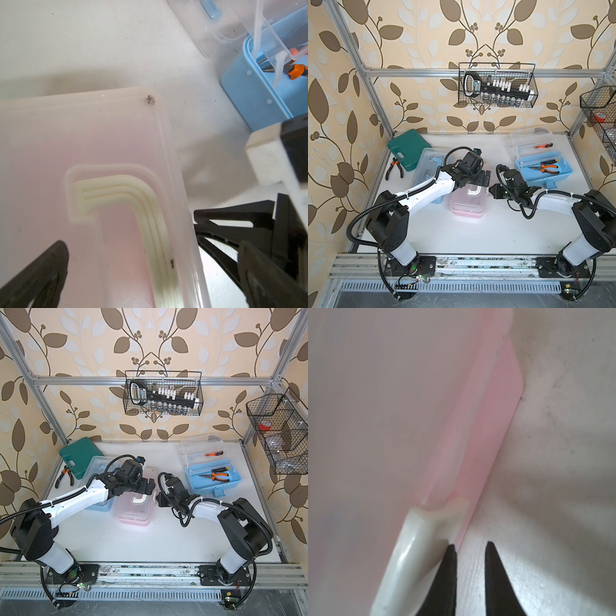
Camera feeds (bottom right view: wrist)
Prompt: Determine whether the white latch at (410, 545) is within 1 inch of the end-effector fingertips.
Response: no

